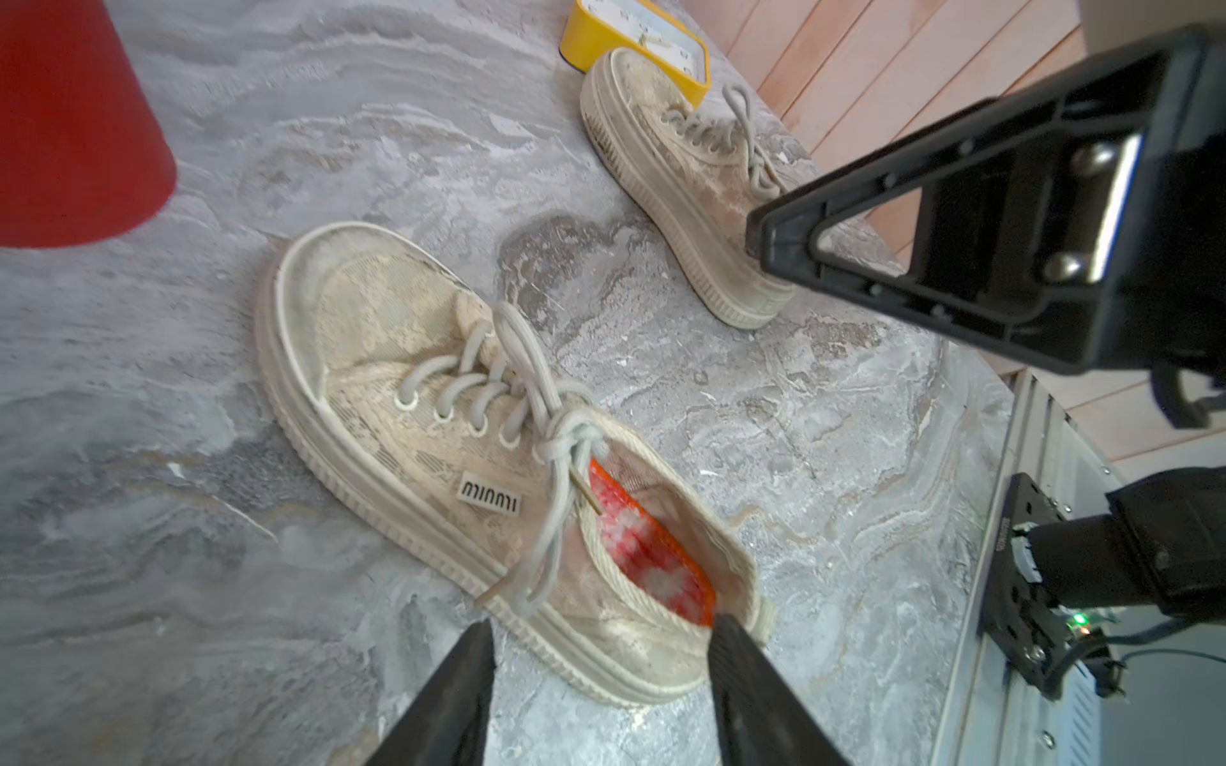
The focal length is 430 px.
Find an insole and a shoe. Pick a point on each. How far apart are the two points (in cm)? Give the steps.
Insole: at (691, 599), depth ≈ 15.9 cm
Shoe: at (431, 419), depth ≈ 16.1 cm
Gap in the image plane ≈ 11.5 cm
Depth gap = 16.1 - 15.9 = 0.2 cm
Straight-line distance = √(gap in the image plane² + depth gap²) = √(11.5² + 0.2²) = 11.5 cm
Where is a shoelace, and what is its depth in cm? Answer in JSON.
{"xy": [568, 435], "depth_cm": 13.4}
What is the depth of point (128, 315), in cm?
17.9
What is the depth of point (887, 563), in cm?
30.3
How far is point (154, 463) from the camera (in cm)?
16.3
